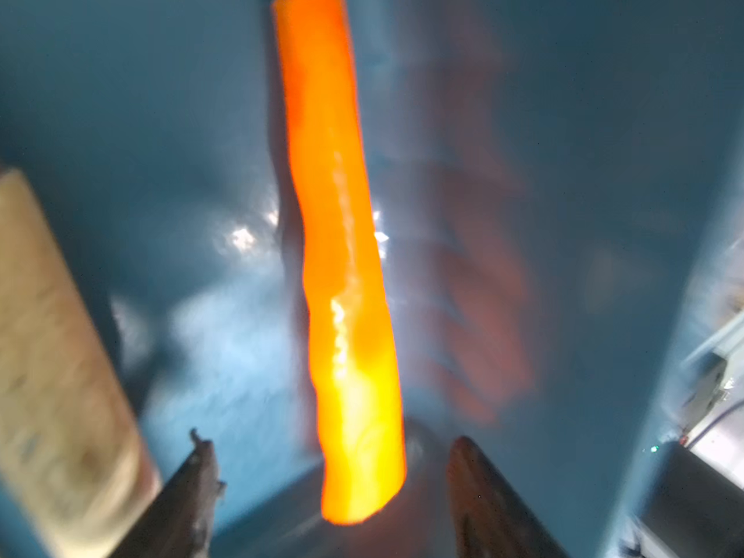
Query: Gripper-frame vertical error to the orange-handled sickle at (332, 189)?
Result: Move the gripper 5.6 centimeters up.
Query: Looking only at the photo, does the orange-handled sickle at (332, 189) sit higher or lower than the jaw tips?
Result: In the photo, the orange-handled sickle at (332, 189) appears higher than the jaw tips.
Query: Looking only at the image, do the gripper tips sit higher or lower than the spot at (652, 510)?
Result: In the image, the gripper tips appear higher than the spot at (652, 510).
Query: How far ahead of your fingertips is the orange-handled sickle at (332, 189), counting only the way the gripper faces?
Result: 2.1 centimeters along the approach axis.
